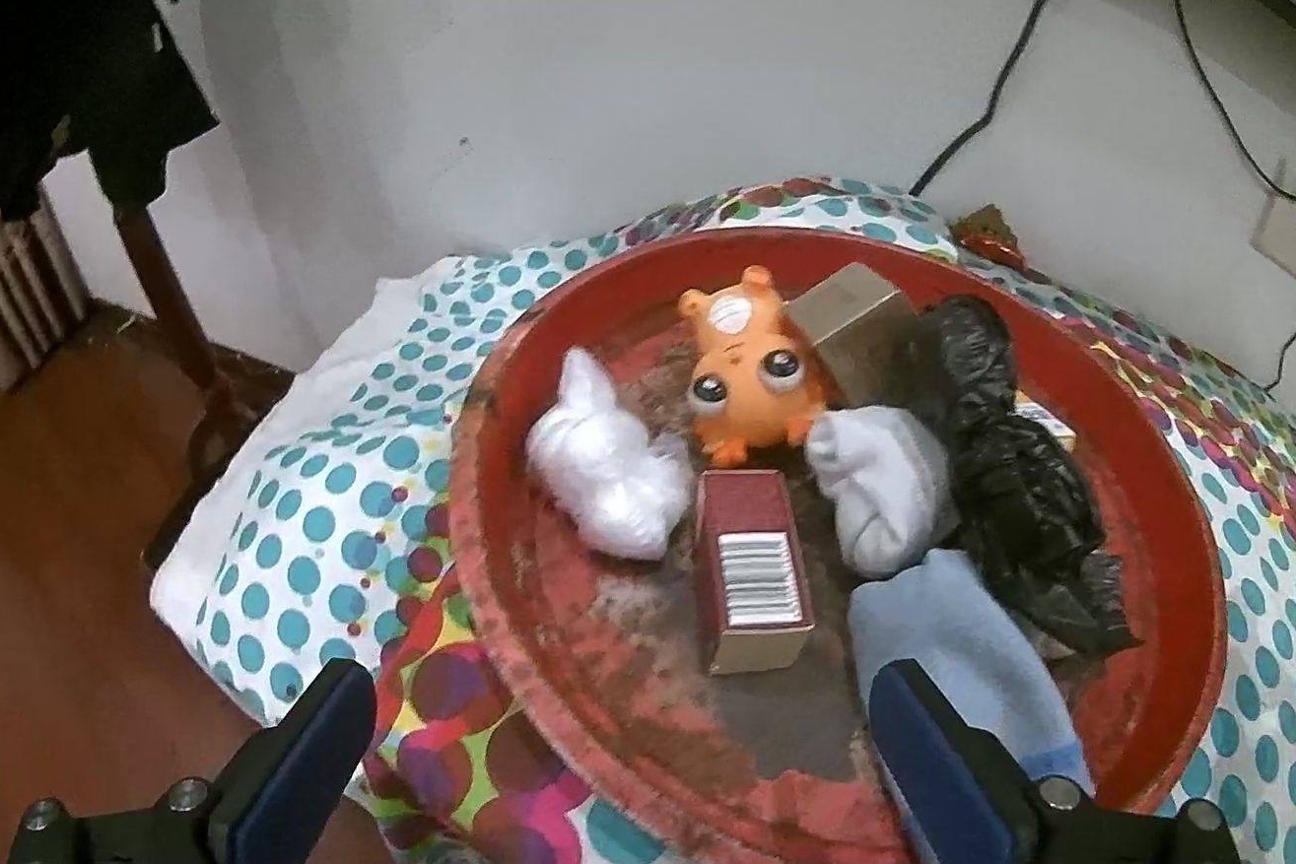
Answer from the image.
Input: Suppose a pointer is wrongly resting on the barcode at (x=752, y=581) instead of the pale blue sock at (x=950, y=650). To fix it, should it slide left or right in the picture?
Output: right
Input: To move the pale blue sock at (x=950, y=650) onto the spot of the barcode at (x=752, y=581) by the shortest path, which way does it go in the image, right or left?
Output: left
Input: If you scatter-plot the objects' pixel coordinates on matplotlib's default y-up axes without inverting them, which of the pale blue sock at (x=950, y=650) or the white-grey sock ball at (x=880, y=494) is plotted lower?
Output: the white-grey sock ball
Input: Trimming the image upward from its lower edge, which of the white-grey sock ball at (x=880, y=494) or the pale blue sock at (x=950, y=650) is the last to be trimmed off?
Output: the white-grey sock ball
